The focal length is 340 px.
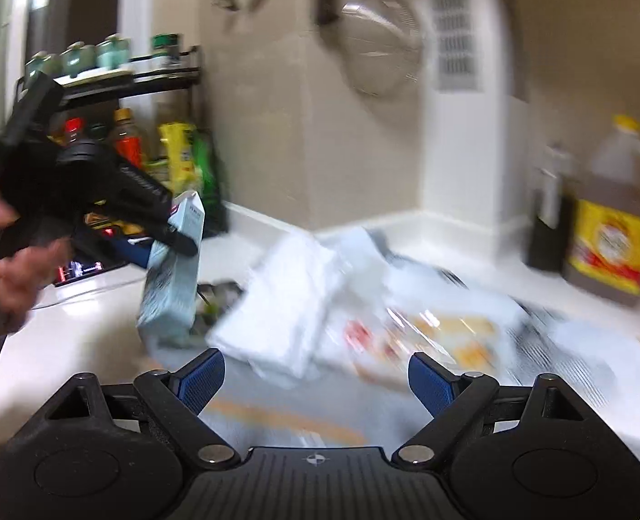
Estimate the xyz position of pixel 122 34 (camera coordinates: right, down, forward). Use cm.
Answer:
(-51.5, -60.5, 63.6)

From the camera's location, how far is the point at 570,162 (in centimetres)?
39.0

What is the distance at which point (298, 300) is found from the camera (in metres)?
0.28

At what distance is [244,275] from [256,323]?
0.783ft

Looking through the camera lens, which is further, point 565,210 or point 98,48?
point 98,48

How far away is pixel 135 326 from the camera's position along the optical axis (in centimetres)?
36.7

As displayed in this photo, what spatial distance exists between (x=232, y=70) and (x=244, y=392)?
55.8 centimetres

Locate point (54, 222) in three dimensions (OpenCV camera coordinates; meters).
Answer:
(-0.175, -0.027, 0.173)

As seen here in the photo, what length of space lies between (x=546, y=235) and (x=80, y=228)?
0.56 metres

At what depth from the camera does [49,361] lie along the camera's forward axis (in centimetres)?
29.1

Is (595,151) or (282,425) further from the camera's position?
(595,151)

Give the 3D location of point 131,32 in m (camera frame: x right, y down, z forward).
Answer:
(-0.497, -0.613, 0.648)

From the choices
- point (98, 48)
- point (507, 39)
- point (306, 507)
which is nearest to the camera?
point (306, 507)

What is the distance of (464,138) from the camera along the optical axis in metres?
0.47

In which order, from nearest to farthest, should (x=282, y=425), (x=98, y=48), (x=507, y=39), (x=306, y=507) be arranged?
1. (x=306, y=507)
2. (x=282, y=425)
3. (x=507, y=39)
4. (x=98, y=48)

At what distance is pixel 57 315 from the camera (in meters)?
0.39

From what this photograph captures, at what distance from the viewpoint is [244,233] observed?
2.087 feet

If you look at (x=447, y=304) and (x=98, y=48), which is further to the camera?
(x=98, y=48)

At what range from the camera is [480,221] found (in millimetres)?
489

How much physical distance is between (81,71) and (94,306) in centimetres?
46.0

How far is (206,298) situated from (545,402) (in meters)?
0.33

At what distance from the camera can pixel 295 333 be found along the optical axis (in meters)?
0.26

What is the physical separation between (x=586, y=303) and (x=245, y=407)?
0.44 metres
